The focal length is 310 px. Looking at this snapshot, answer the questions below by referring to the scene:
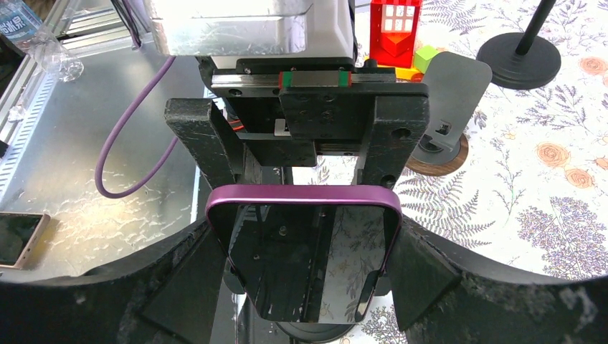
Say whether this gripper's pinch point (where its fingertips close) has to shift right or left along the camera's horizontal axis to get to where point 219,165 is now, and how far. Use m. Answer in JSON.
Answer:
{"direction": "left", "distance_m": 0.040}

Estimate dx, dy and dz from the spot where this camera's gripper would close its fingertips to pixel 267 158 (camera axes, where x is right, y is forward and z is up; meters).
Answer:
(-0.023, 0.036, 0.028)

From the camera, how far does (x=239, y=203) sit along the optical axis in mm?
106

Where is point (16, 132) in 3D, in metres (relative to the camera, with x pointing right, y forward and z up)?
(-0.550, 0.582, 0.082)

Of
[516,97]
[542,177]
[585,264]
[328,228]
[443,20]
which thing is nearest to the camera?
[328,228]

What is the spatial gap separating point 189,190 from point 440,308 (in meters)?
0.421

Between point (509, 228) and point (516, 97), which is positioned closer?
point (509, 228)

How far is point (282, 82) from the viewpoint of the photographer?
12.5 cm

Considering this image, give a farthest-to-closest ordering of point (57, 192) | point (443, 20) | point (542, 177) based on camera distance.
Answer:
1. point (443, 20)
2. point (57, 192)
3. point (542, 177)

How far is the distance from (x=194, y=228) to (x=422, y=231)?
0.081 meters

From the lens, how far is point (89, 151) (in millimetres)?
523

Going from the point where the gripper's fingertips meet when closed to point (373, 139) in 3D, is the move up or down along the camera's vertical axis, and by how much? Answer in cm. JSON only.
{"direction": "up", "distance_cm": 3.3}

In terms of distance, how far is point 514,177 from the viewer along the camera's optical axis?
38.4 cm

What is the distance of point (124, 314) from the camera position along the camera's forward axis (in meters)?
0.063

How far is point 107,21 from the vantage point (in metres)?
0.741

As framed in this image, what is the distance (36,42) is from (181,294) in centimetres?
72.6

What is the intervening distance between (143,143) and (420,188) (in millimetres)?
437

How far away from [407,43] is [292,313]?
0.426 metres

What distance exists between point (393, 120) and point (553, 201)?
1.182ft

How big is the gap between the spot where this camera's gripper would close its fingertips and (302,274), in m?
0.029

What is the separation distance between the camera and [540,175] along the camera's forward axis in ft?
1.248

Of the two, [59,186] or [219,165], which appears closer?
[219,165]

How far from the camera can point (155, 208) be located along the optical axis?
443 mm

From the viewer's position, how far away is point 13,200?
19.49 inches

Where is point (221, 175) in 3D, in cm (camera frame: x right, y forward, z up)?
(-4.2, 15.1, 0.0)

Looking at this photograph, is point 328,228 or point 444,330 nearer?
point 444,330

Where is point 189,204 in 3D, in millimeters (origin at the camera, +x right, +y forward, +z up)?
(-166, 436, -41)
